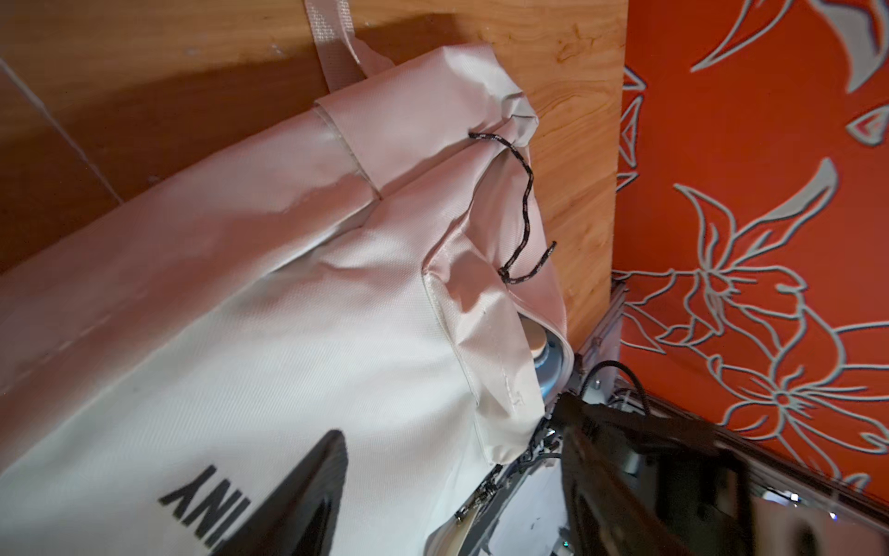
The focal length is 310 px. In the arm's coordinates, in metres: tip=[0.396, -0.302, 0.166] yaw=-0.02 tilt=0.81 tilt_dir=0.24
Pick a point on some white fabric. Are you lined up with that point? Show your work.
White fabric: at (285, 300)
Where the gripper would land if it went straight down: (320, 339)
Gap right in the picture ≈ -0.011 m
Gap up in the picture ≈ 0.022 m
Picture right, in the arm's axes = (cos(yaw), sin(yaw)) = (cos(-0.02), sin(-0.02)) = (1.000, -0.020)
Picture up, in the arm's axes = (-sin(yaw), cos(yaw)) = (0.020, 1.000)
Move = gap right · picture right + gap up · picture up = -0.011 · (1.000, -0.020) + 0.022 · (0.020, 1.000) = (-0.011, 0.022) m
Goal = tip + move = (0.396, -0.302) + (-0.011, 0.022) = (0.385, -0.280) m
Distance to move = √((-0.011)² + 0.022²) = 0.025 m
Lined up (within 0.02 m)? 0.025 ≥ 0.02, so no
